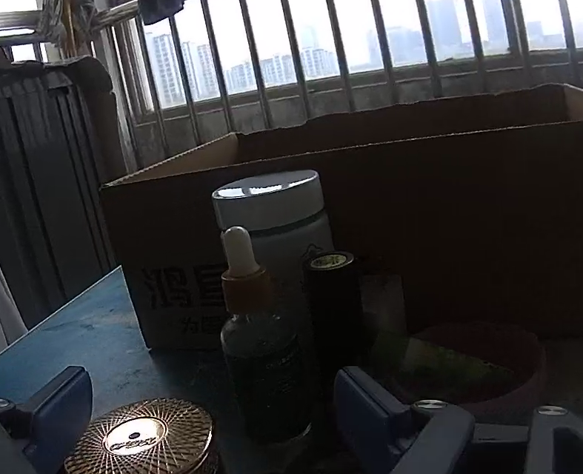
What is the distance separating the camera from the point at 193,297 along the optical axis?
306 millimetres

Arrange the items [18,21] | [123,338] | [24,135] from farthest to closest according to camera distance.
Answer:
[18,21], [24,135], [123,338]

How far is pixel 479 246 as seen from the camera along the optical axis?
25.0 cm

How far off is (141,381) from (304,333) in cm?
11.0

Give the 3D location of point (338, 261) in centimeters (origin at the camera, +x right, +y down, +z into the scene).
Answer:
(2.0, 1.0, 23.2)

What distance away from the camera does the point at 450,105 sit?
414 mm

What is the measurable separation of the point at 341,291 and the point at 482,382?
0.072 metres

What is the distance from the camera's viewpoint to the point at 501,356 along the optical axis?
242 millimetres

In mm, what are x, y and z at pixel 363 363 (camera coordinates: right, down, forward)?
(32, 55, 236)

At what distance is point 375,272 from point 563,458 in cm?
19.7

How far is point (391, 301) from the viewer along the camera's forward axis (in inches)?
10.25

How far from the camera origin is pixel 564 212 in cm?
23.3

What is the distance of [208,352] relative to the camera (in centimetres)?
31.9

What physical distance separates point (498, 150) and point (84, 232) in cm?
123.0

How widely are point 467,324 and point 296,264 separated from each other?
0.283ft

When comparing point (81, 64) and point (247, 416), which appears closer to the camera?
point (247, 416)

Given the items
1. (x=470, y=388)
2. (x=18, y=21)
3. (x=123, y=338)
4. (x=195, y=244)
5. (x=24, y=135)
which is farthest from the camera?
(x=18, y=21)

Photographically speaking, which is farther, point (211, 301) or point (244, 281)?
point (211, 301)

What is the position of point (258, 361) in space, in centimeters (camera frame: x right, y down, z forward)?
(-1.3, 5.1, 22.6)

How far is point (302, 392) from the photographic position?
0.234m

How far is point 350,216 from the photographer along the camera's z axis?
0.264 metres

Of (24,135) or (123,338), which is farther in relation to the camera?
(24,135)

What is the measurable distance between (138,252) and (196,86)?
1653 millimetres
